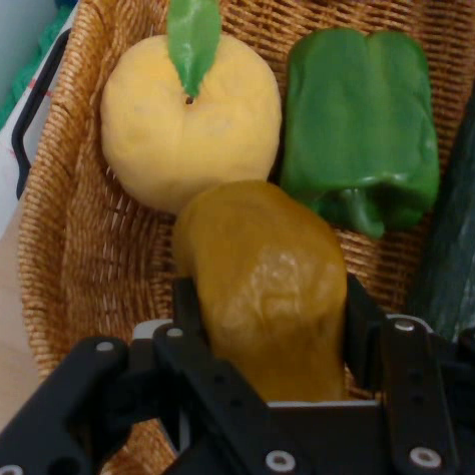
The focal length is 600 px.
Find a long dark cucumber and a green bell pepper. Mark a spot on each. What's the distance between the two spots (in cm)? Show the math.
Long dark cucumber: at (462, 251), depth ≈ 24.8 cm
Green bell pepper: at (362, 116), depth ≈ 24.9 cm
Difference in the image plane ≈ 6.8 cm
Depth difference = 24.9 - 24.8 = 0.1 cm
Total distance = √(difference in the image plane² + depth difference²) = √(6.8² + 0.1²) = 6.8 cm
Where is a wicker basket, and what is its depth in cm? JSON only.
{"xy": [71, 251], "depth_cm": 27.2}
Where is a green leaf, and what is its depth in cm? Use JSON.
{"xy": [193, 45], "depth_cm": 25.3}
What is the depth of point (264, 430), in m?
0.103
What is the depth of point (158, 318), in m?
0.292
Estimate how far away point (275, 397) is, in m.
0.168
